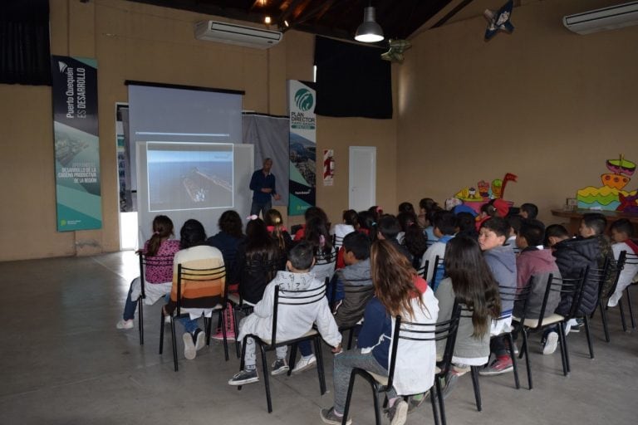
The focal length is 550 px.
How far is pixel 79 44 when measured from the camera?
25.2 ft

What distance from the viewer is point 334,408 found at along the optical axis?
115 inches

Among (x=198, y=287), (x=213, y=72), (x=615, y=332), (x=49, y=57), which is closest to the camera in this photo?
(x=198, y=287)

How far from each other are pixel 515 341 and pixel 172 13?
6965 mm

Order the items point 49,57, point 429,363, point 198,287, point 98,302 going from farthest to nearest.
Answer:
point 49,57, point 98,302, point 198,287, point 429,363

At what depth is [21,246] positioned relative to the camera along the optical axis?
761cm

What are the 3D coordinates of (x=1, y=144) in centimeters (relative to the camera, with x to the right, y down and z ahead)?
(-422, -90, 730)

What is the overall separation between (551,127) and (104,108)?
6.86 meters

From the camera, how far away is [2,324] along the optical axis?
4625 mm

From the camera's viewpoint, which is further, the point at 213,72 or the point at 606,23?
the point at 213,72

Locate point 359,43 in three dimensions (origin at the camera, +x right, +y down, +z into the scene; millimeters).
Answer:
(781, -3277, 10656)

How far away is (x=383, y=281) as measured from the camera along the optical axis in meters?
2.53

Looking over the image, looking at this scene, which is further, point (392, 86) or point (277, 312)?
point (392, 86)

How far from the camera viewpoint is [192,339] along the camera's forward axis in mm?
3957

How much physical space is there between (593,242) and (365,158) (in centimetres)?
736

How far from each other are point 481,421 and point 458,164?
7.59 m

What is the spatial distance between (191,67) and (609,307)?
673 cm

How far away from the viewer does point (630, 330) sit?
15.1ft

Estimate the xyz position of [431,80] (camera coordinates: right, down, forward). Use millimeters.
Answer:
(2148, -2529, 10492)

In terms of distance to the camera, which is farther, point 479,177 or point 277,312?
point 479,177

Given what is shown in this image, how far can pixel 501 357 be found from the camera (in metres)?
3.71

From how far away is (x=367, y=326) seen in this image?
2654 millimetres

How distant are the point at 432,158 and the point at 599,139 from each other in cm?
313
